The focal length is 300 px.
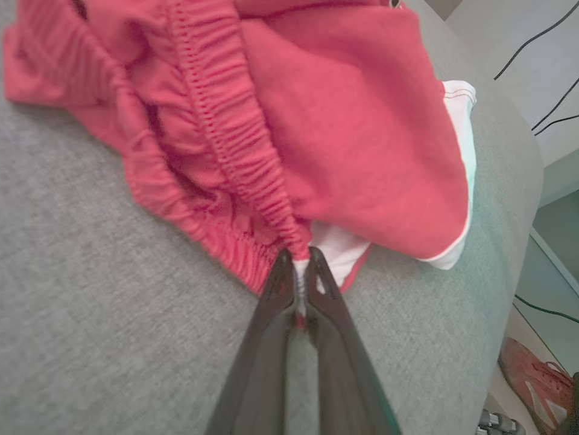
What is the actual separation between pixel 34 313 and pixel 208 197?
2.09 inches

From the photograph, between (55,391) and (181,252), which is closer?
(55,391)

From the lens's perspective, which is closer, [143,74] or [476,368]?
[143,74]

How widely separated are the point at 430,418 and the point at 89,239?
0.152 m

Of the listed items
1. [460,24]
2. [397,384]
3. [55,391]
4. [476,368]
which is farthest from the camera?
[460,24]

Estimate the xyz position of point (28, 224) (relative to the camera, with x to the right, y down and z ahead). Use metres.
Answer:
(-0.071, 0.002, 0.080)

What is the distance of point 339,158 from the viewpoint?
9.8cm

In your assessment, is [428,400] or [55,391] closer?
[55,391]

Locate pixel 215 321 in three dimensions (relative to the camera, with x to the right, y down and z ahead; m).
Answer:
(-0.024, 0.033, 0.094)

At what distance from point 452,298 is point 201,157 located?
156 millimetres

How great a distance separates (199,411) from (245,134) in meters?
0.081

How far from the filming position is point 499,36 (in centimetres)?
76.9

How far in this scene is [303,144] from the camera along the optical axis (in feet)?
0.310

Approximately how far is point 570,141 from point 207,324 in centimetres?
107.2

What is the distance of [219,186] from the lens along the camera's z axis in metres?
0.089

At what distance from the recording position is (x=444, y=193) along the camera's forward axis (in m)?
0.121

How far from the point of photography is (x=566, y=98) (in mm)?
734

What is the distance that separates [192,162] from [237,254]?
0.031 metres

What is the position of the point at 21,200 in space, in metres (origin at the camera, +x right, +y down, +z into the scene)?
(-0.074, -0.005, 0.081)

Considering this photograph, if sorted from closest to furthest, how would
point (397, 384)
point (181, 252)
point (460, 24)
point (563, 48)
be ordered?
1. point (181, 252)
2. point (397, 384)
3. point (563, 48)
4. point (460, 24)

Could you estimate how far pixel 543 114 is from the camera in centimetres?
78.2

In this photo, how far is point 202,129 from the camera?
85mm

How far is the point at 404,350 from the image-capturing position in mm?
132
